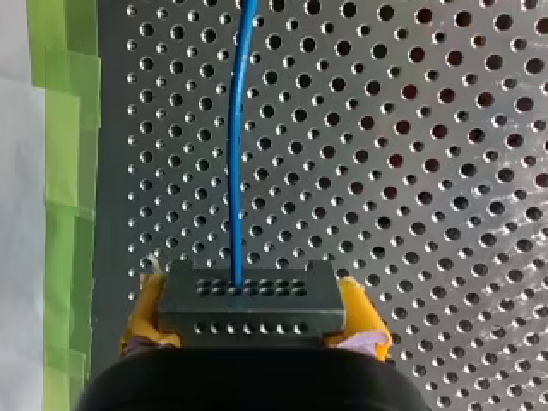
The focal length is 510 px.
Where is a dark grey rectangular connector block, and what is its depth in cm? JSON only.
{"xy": [283, 312], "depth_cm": 11.1}
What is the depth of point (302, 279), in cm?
12.1
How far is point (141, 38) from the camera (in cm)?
32.1
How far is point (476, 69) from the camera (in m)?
0.280
